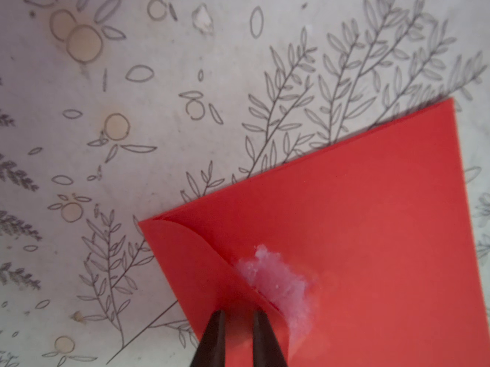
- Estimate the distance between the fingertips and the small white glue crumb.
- 3.8 in
